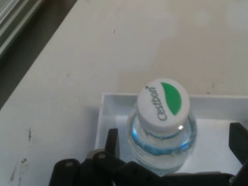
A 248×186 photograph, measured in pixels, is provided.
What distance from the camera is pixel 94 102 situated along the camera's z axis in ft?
1.165

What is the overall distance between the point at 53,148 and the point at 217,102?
215mm

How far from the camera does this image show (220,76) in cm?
35.4

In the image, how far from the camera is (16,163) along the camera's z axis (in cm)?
33.1

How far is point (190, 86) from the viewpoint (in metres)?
0.352

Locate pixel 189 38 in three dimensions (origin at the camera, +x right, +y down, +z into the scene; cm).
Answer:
(9.9, -8.4, 38.3)

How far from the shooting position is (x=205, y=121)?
1.078ft

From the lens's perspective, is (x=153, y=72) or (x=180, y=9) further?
(x=180, y=9)

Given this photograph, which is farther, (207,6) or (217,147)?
(207,6)

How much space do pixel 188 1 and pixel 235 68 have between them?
138mm

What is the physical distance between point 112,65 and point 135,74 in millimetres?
38

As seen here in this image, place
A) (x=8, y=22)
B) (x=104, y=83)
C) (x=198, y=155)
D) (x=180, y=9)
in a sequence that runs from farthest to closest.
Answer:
(x=8, y=22) → (x=180, y=9) → (x=104, y=83) → (x=198, y=155)

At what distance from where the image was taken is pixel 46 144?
13.27 inches

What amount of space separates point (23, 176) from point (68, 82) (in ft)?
0.457

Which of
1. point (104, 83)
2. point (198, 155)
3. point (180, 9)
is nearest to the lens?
point (198, 155)

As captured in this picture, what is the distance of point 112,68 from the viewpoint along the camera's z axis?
1.228ft

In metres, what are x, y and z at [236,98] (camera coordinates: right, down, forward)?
(0.117, 0.006, 0.262)

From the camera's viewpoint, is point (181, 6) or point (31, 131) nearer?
point (31, 131)

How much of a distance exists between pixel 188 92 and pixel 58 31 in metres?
0.228

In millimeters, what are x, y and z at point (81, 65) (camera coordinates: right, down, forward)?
(-64, -42, 380)

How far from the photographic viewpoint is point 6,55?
49.3cm

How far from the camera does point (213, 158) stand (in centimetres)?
31.1

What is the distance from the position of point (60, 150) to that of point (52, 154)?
12 mm
